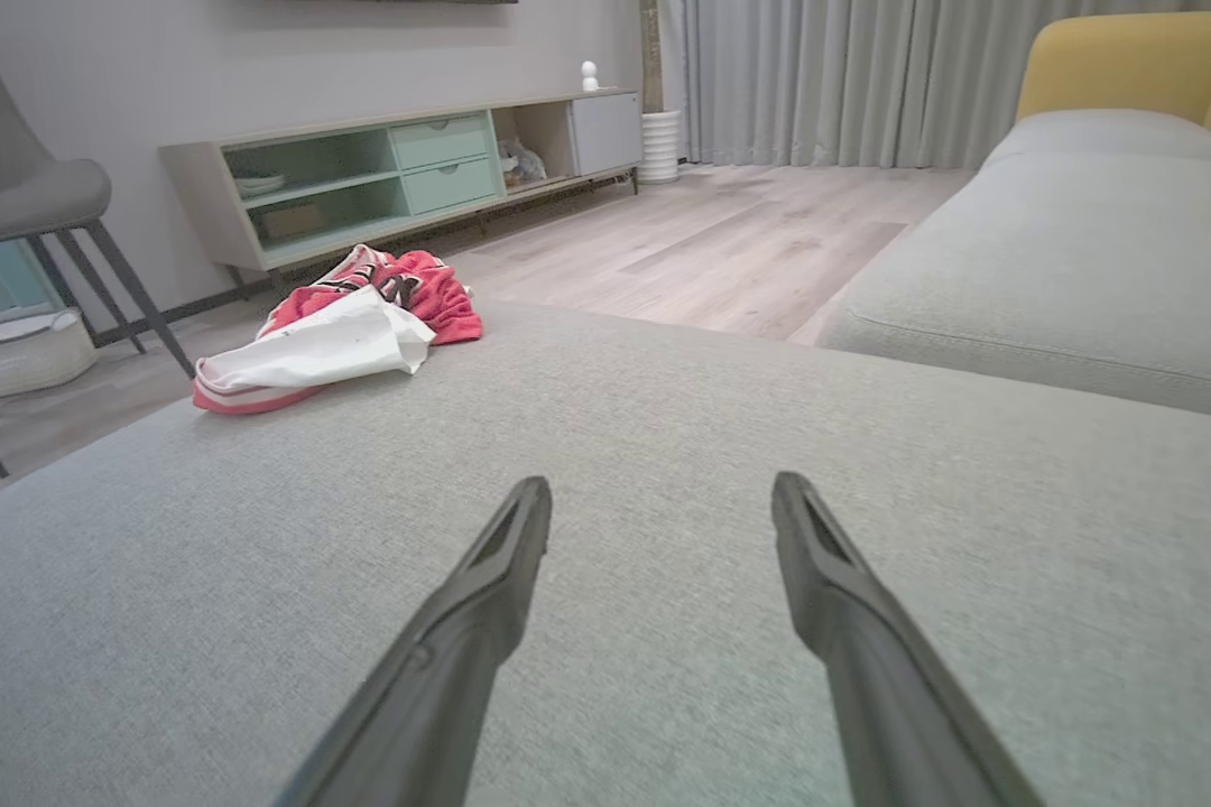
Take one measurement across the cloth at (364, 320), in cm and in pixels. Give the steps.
True size ≈ 20.4 cm
Endpoints: (203, 408), (453, 272)
Size in pixels = √((453 − 203)² + (408 − 272)²) = 285 px
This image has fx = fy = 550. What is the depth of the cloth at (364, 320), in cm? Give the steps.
Distance from the camera = focal length × true size / size in pixels = 550 × 20.4 / 285 = 39.4 cm
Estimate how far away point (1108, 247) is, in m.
0.56
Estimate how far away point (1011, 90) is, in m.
2.77
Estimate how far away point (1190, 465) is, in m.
0.24
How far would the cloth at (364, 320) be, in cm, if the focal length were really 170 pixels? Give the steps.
Distance from the camera = focal length × true size / size in pixels = 170 × 20.4 / 285 = 12.2 cm
